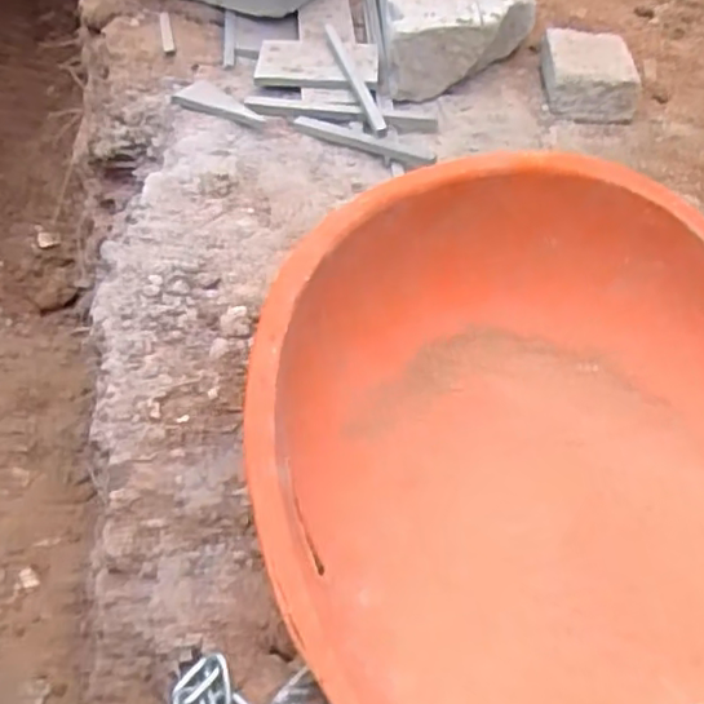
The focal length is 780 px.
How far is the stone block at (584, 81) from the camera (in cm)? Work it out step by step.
Endpoints: (540, 75), (640, 75)
True size ≈ 12.6 cm
Size in the image = 640 − 540 = 100 px
Depth = focal length × true size / size in the image = 780 × 12.6 / 100 = 98.3 cm
